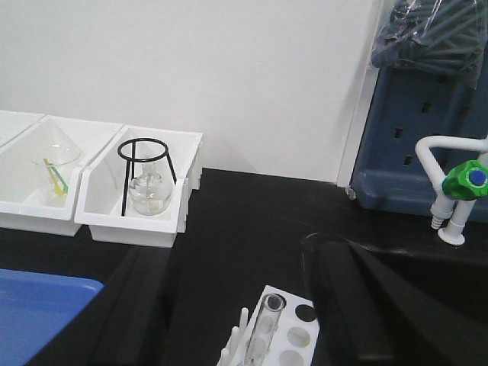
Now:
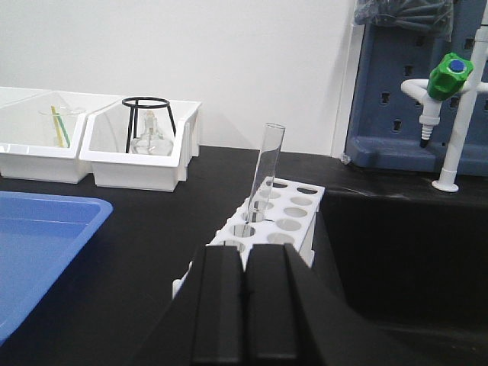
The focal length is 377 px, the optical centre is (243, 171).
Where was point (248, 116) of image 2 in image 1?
[251, 141]
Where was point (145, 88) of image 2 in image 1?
[143, 110]
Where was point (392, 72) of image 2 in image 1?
[408, 108]
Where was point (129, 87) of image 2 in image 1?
[126, 108]
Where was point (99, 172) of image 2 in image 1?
[95, 230]
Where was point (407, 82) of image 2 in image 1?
[422, 143]
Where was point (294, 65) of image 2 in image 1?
[303, 93]
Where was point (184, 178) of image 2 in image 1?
[183, 230]
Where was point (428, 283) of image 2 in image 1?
hidden
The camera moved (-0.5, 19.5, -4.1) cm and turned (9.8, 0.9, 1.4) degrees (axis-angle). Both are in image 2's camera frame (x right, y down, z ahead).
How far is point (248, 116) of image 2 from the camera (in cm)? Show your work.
Match in image 1: (251, 141)
Lens distortion: small
With the camera's turn undone = (251, 141) rotated by (-9.8, -0.9, -1.4) degrees = (245, 206)
Disparity in y = 206 - 116 = 90 px
Pixels from centre = 206 - 171 = 35 px
Depth = (focal length * move down - pixels from centre * move ahead) / disparity = (377 * 19.5 - 35 * (-4.1)) / 90 = (7351.5 - (-143.5)) / 90 = 7495 / 90 = 83.3 cm
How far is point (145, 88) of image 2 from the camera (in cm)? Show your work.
Match in image 1: (143, 110)
Lens distortion: small
With the camera's turn undone = (143, 110) rotated by (-9.8, -0.9, -1.4) degrees = (137, 177)
Disparity in y = 177 - 88 = 89 px
Pixels from centre = 177 - 171 = 6 px
Depth = (focal length * move down - pixels from centre * move ahead) / disparity = (377 * 19.5 - 6 * (-4.1)) / 89 = (7351.5 - (-24.6)) / 89 = 7376.1 / 89 = 82.9 cm
